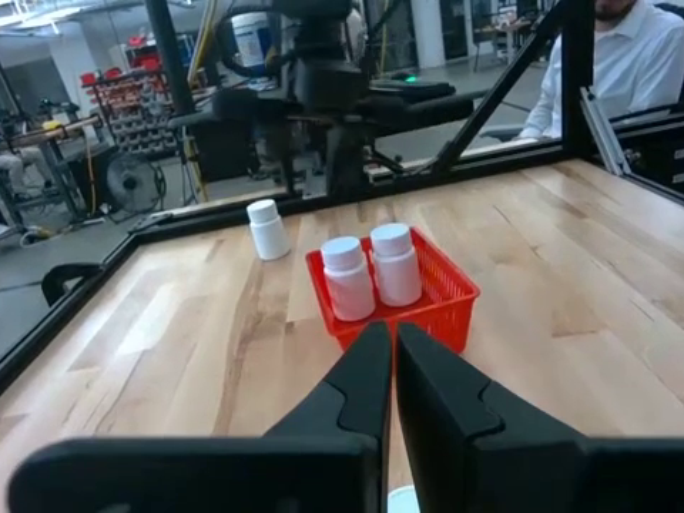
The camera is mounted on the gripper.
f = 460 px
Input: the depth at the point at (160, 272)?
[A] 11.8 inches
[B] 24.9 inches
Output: [B] 24.9 inches
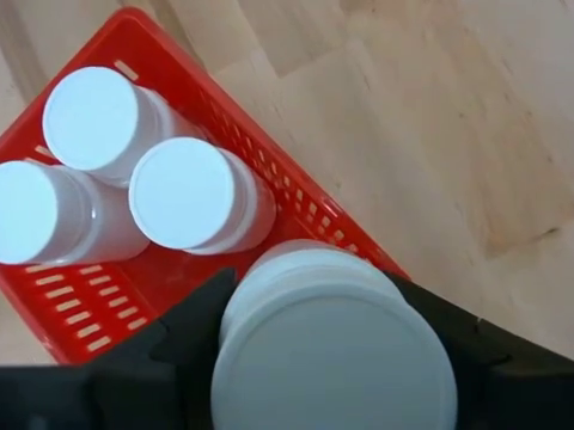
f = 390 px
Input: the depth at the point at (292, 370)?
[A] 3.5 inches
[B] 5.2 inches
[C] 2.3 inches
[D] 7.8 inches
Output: [C] 2.3 inches
